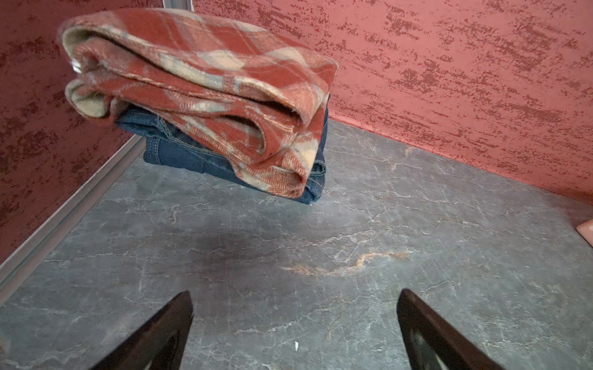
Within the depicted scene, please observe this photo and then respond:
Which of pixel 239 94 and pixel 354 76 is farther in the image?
pixel 354 76

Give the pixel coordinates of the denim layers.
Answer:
[179, 150]

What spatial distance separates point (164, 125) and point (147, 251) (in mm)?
117

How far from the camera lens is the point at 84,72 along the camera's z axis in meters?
0.151

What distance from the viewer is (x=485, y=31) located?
320mm

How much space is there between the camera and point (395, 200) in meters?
0.337

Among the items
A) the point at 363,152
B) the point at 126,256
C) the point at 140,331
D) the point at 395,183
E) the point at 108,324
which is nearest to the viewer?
the point at 140,331

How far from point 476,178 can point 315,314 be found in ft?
1.452

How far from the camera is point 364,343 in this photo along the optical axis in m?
0.206

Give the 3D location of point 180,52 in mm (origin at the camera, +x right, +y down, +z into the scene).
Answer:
(-94, -101, 171)

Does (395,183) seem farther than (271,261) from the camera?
Yes

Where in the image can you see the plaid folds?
(208, 83)

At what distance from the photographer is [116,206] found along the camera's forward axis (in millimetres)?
225

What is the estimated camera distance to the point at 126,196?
0.234 meters

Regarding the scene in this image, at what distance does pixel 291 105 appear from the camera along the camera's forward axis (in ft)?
0.534

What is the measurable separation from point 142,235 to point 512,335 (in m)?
0.437

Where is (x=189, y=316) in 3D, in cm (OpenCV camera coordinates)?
(-4.7, 5.6, 9.3)

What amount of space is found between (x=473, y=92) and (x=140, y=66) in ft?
1.660

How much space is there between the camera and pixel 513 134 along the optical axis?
0.424m
